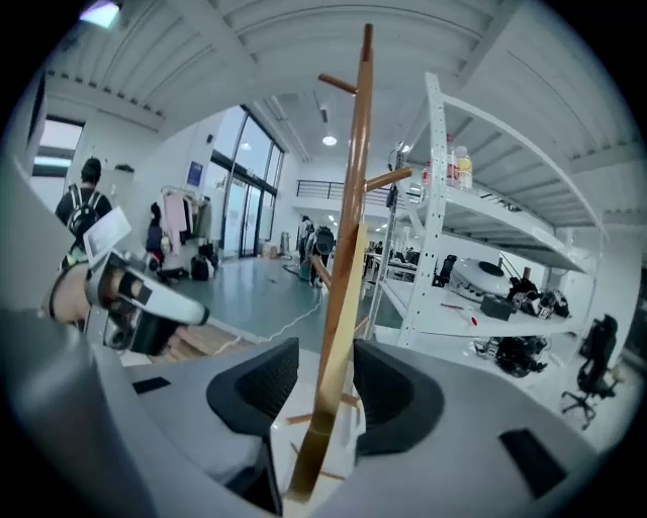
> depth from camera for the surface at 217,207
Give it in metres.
Depth: 3.209 metres.
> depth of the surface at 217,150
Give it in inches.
106.3 inches, roughly.
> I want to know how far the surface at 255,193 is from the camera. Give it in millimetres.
Depth: 4251 millimetres.
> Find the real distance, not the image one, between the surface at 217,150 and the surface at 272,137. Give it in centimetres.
It's about 199.9 centimetres.
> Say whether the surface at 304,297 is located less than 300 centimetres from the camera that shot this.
Yep.
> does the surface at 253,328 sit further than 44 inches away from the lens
Yep.
